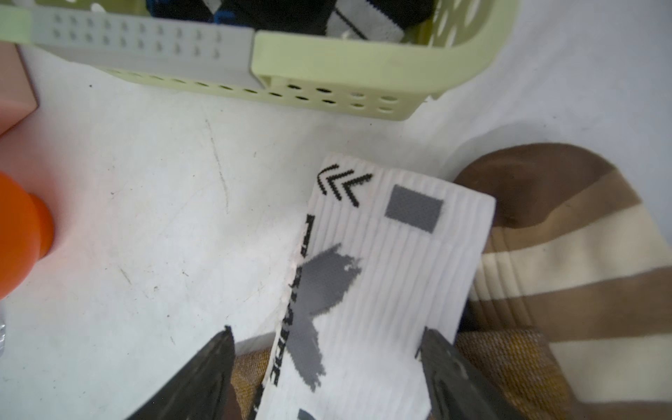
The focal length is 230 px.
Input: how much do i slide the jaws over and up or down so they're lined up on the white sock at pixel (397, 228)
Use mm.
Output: right: 31 millimetres, up: 35 millimetres
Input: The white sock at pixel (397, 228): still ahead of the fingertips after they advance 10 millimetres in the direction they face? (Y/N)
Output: Y
